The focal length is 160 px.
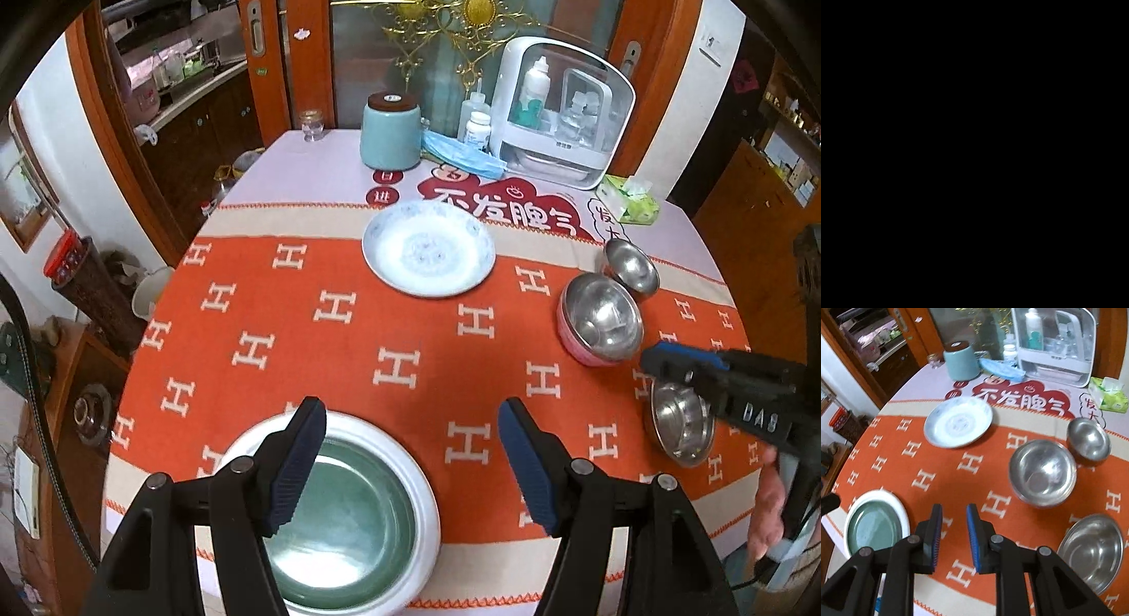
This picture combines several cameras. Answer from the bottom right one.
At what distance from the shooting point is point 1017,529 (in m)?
0.266

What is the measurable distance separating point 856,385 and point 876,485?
1.232 metres

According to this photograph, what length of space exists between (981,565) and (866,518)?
0.387 metres

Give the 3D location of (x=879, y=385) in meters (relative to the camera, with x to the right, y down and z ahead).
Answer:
(-0.825, -0.701, 1.115)

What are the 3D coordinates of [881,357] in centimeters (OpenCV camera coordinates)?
(-80.0, -96.6, 103.5)

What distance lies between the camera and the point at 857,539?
29.3cm

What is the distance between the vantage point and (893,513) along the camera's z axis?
30.6cm

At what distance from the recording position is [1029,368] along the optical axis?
0.451m

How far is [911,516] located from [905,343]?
5.610 feet

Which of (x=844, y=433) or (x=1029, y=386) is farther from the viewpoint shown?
(x=844, y=433)

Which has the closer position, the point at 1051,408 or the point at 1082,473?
the point at 1082,473

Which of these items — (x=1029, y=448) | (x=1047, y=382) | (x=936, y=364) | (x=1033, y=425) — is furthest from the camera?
(x=936, y=364)

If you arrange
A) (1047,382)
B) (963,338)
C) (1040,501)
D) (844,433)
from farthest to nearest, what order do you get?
1. (844,433)
2. (963,338)
3. (1047,382)
4. (1040,501)

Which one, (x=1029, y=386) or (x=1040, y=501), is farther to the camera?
(x=1029, y=386)

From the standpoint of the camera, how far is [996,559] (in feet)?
0.229

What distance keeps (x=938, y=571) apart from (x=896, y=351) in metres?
1.724

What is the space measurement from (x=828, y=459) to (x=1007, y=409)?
153.8 centimetres

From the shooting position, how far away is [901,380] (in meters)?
1.358

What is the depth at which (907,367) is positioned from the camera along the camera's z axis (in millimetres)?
1359

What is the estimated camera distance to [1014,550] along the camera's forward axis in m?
0.070

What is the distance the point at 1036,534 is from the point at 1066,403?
1.203ft

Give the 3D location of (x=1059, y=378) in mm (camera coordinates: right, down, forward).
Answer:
(290, -274, 424)

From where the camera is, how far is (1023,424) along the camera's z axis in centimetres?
38.0
